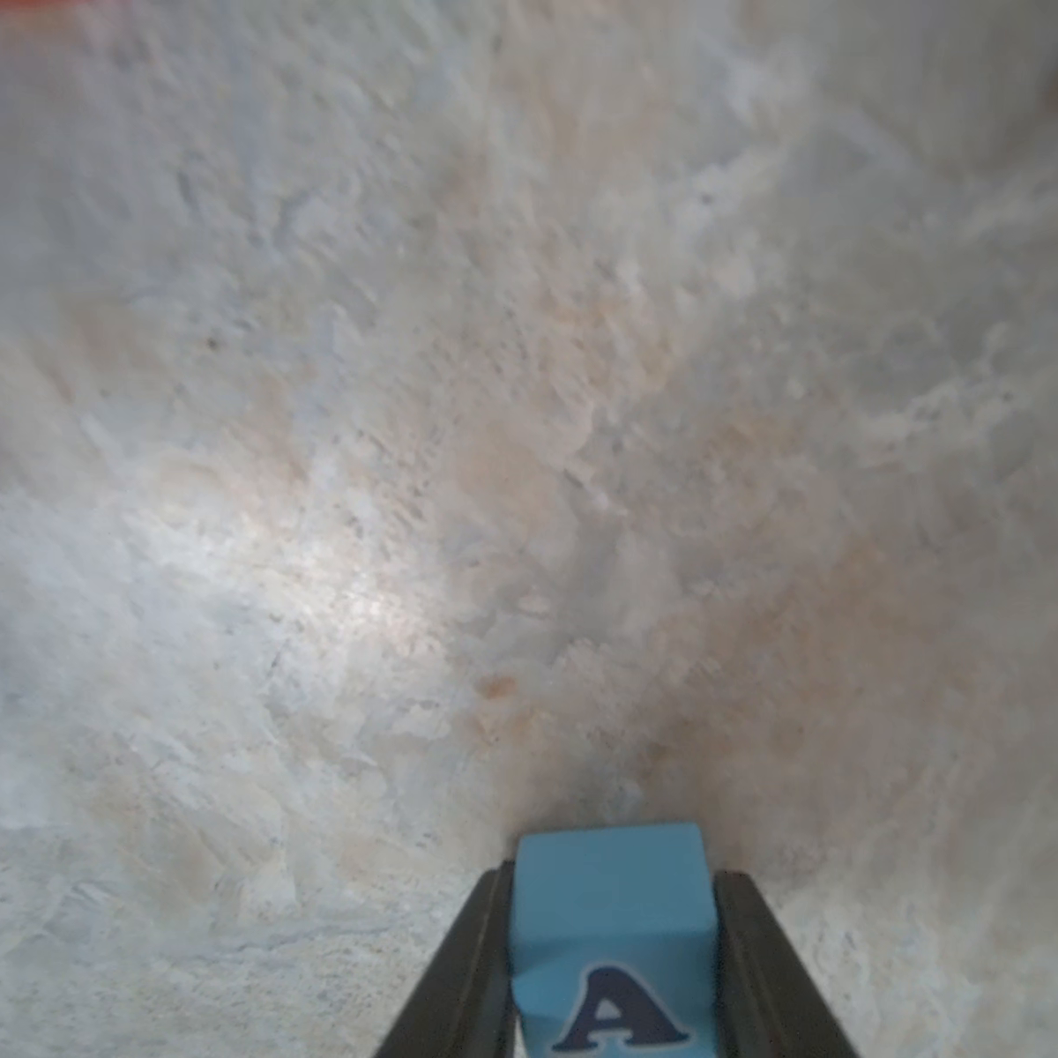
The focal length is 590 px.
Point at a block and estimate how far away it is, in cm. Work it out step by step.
Pixel: (614, 905)
Endpoints: (510, 940), (716, 940)
Size in pixels = 716 - 510 = 206 px
Real size ≈ 2.8 cm
Depth = focal length * real size / size in pixels = 590 * 2.8 / 206 = 8.0 cm
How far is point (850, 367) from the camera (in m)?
0.075
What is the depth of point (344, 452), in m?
0.078
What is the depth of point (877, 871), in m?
0.104
